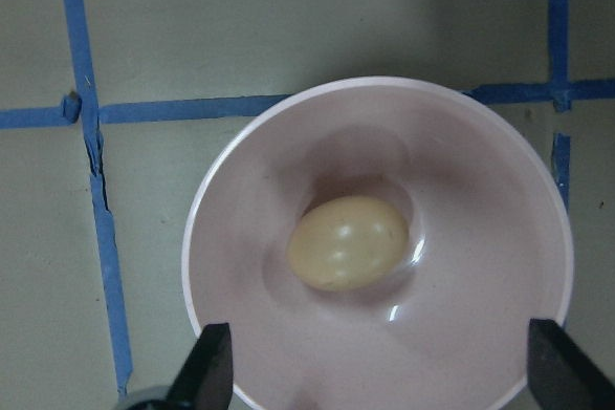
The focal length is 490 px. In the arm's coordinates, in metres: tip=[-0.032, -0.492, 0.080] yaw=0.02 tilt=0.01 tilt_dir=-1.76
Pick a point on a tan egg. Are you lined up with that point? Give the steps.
Tan egg: pixel (348, 242)
Spot straight below the gripper: (366, 270)
Offset right in the picture ~ -0.008 m
Offset up in the picture ~ 0.014 m
Picture right, in the arm's axes = (cos(yaw), sin(yaw)) = (cos(0.02), sin(0.02)) = (1.000, 0.020)
Picture up, in the arm's axes = (-sin(yaw), cos(yaw)) = (-0.020, 1.000)
Move = offset right * picture right + offset up * picture up = -0.008 * (1.000, 0.020) + 0.014 * (-0.020, 1.000) = (-0.008, 0.014) m
Target = tip + move = (-0.032, -0.492) + (-0.008, 0.014) = (-0.040, -0.478) m
Length of the move = sqrt((-0.008)**2 + 0.014**2) = 0.016 m
Lined up (within 0.02 m)? 0.016 < 0.02, so yes
